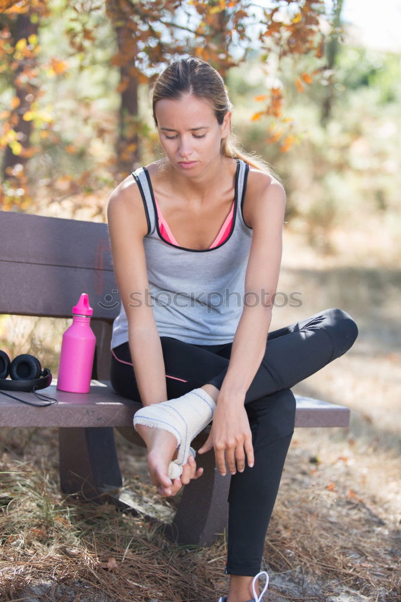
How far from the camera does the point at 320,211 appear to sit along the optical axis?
24.9 metres

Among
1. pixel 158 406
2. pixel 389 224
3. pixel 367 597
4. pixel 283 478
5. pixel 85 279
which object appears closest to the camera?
pixel 158 406

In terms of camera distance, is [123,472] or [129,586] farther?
[123,472]

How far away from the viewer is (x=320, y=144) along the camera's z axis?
86.7 feet

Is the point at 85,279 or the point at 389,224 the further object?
the point at 389,224

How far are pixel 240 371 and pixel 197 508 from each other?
3.68 feet

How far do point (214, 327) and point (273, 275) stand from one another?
54cm

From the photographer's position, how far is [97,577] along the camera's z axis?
3912 millimetres

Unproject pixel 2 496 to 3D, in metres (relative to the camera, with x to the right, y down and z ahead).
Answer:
(-0.72, 0.72, 4.74)

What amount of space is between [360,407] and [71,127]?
19.9 m

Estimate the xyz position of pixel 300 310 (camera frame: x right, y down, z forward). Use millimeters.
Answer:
(1197, 111, 15508)

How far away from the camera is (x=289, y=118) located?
22.6ft

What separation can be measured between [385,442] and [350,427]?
436 millimetres

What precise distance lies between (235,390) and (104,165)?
585cm

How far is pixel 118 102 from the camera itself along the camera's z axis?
1045 inches

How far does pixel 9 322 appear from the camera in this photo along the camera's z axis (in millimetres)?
7359

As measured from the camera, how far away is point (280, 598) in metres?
4.14

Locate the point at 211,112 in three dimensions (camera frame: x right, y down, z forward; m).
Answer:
(0.03, -0.60, 4.12)

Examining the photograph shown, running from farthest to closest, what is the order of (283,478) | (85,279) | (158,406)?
(283,478) > (85,279) > (158,406)

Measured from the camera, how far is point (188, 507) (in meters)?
4.69

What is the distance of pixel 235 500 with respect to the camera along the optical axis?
366 cm

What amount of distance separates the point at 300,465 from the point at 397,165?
20809mm

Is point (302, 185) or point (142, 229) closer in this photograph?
point (142, 229)
